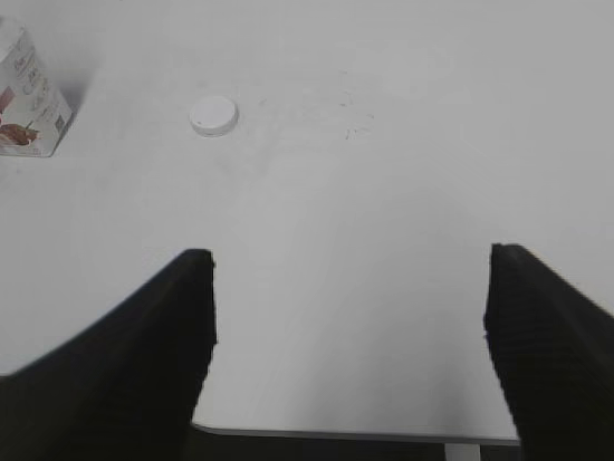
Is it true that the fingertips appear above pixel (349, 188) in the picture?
No.

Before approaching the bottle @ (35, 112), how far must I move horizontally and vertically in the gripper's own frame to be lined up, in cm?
22.9 centimetres left, 5.5 centimetres down.

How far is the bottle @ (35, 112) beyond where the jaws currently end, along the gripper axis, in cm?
Approximately 29.6 centimetres.

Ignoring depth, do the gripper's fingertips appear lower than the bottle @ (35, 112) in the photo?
Yes.

